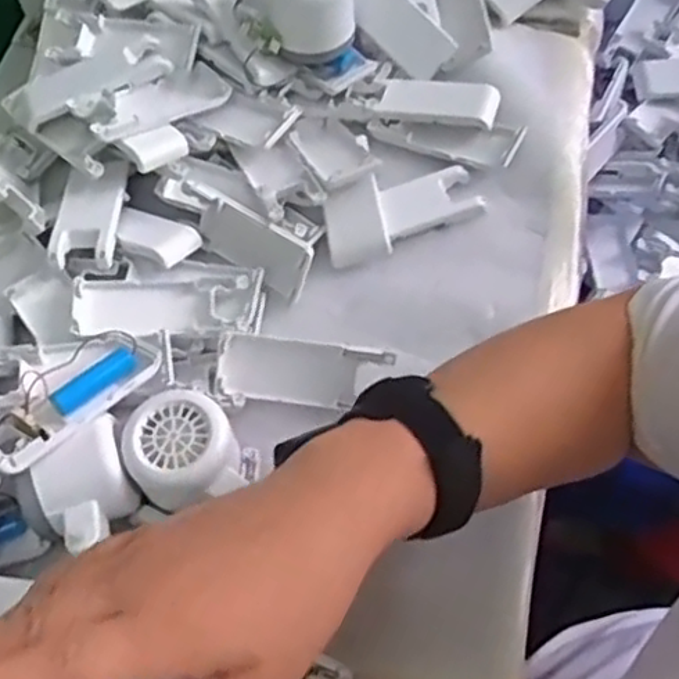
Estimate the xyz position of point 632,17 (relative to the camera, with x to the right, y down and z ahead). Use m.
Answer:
(0.271, -0.298, 0.778)

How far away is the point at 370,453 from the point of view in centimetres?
32.5

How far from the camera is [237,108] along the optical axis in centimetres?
56.8

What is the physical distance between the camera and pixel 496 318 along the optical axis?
1.713 feet

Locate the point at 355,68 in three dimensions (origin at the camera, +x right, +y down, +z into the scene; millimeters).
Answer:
(11, -189, 584)

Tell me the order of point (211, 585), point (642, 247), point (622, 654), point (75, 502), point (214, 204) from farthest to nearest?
point (642, 247) → point (214, 204) → point (622, 654) → point (75, 502) → point (211, 585)

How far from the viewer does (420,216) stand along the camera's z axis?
0.547 metres

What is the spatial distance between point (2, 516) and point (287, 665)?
0.233m

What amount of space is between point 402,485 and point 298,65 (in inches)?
13.84

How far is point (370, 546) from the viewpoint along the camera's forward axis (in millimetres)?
318

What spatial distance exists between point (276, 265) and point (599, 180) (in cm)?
35.1

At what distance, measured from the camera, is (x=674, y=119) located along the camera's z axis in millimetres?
745

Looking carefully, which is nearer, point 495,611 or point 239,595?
point 239,595

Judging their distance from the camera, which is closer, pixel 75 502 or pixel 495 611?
pixel 75 502

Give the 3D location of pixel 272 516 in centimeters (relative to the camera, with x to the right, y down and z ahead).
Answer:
(-2.5, 6.5, 30.8)

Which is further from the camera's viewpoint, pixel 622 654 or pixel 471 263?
pixel 471 263

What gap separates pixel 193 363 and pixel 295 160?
15.5cm

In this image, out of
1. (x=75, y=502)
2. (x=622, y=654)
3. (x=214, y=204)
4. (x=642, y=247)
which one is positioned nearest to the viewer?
(x=75, y=502)

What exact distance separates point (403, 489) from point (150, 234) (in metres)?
0.301

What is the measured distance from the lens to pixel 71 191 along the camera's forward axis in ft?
1.763

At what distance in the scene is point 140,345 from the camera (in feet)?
1.561

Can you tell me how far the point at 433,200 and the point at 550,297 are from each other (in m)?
0.100

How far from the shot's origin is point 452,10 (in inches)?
23.90
